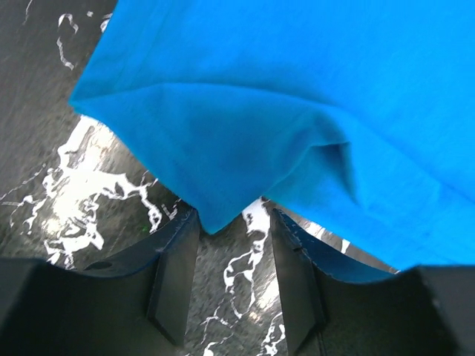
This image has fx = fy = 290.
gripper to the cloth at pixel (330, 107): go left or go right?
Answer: Right for the cloth at pixel (330, 107).
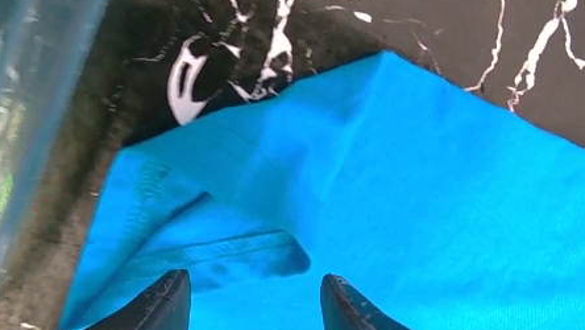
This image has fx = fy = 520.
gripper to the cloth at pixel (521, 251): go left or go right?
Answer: Right for the cloth at pixel (521, 251).
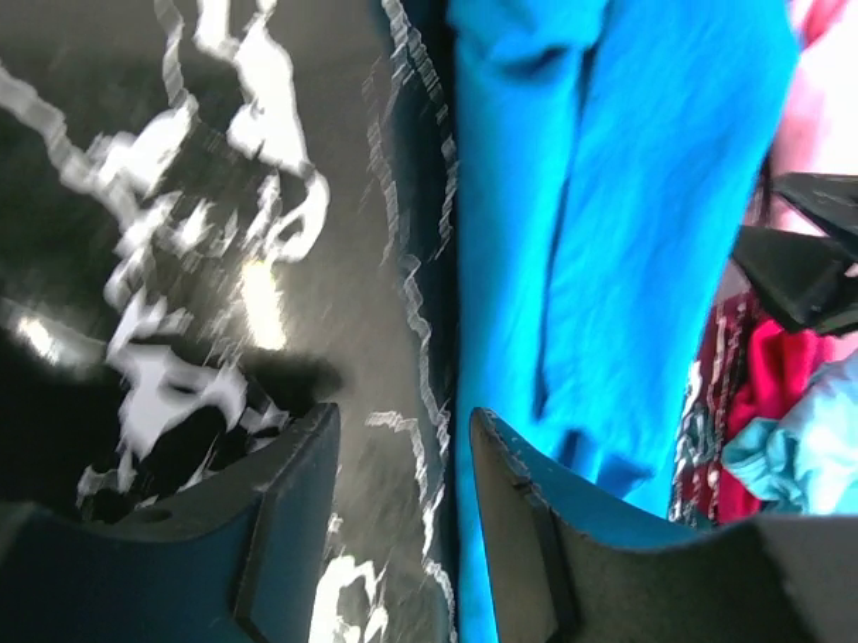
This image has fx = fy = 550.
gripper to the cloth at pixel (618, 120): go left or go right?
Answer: Right for the cloth at pixel (618, 120).
